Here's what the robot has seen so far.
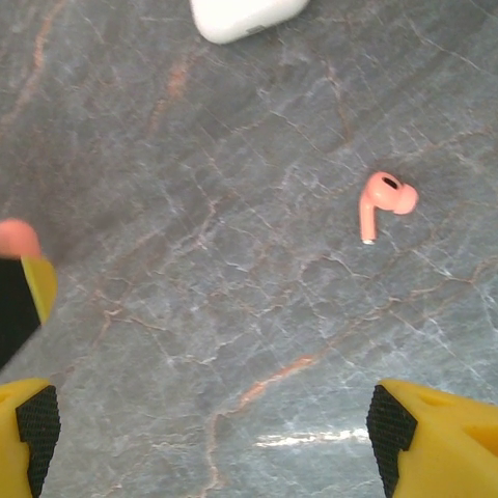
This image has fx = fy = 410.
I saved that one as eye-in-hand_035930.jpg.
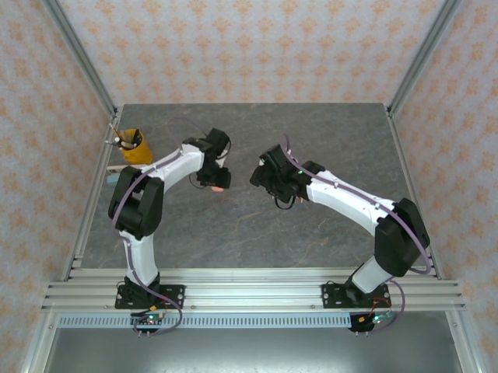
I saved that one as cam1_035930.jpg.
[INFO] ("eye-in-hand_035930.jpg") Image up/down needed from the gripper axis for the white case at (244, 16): up
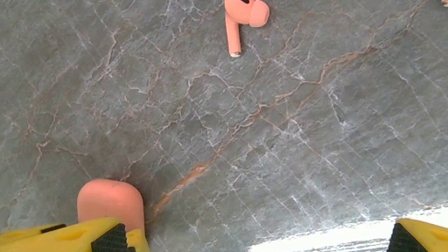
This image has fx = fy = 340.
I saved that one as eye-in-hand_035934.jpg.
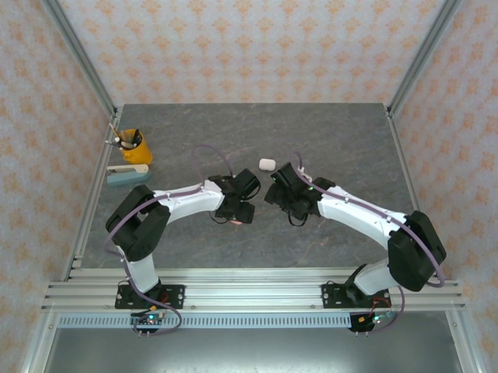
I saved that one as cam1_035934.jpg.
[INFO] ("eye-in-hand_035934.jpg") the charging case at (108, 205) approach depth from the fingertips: 9.0 centimetres
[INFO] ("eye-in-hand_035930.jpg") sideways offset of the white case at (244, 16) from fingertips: right 1.5 centimetres
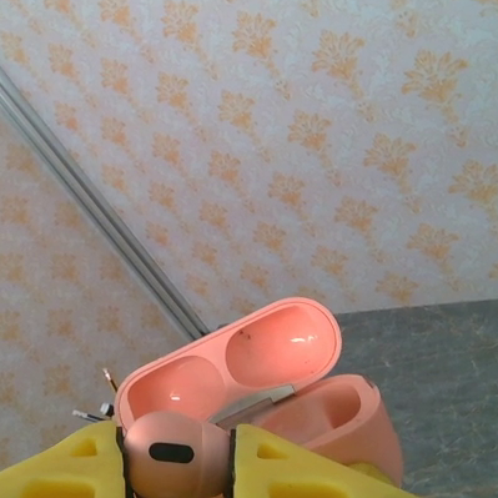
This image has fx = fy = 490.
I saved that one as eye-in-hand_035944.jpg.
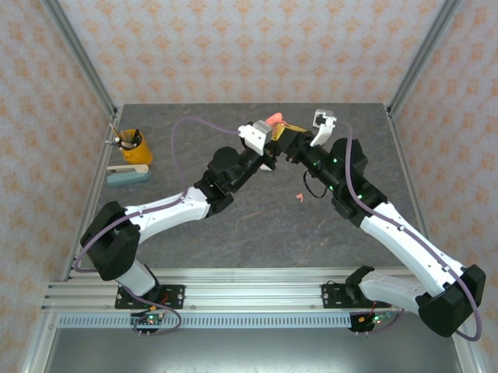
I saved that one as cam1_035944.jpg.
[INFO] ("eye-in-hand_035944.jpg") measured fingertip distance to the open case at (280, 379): 4.1 centimetres
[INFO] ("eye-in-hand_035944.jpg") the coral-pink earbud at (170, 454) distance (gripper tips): 1.3 centimetres
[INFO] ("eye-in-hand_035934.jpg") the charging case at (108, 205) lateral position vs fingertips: left 8.9 centimetres
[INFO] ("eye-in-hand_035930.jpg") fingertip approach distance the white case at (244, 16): 14.8 centimetres
